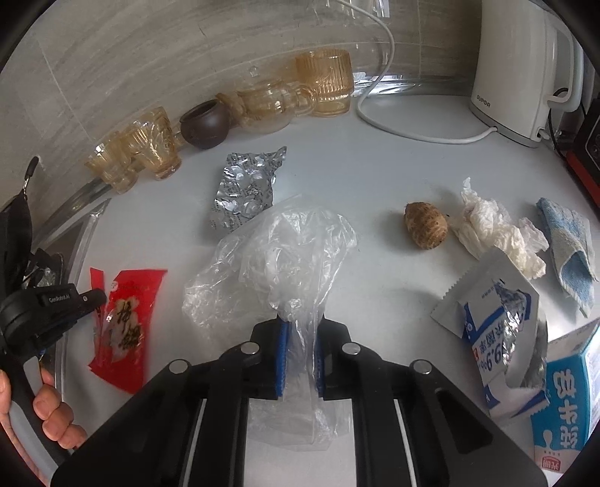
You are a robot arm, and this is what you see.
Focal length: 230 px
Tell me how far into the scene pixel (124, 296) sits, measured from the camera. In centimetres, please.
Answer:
17.0 cm
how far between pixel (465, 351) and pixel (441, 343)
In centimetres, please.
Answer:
2.0 cm
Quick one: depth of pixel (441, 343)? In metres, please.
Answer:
0.114 m
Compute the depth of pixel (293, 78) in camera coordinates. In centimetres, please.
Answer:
24.6 cm
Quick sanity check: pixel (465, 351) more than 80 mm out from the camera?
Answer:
yes
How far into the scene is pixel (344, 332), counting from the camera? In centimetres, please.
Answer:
8.9 cm
